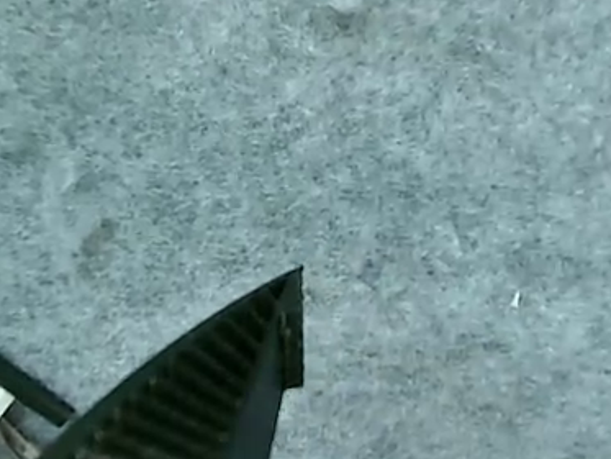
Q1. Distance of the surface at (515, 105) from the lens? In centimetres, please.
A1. I'd say 13.5 cm.

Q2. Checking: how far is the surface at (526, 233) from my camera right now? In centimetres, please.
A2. Its depth is about 14.6 cm.

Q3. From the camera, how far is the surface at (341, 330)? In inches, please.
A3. Roughly 6.3 in.

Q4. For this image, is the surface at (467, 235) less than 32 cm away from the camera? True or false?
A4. True

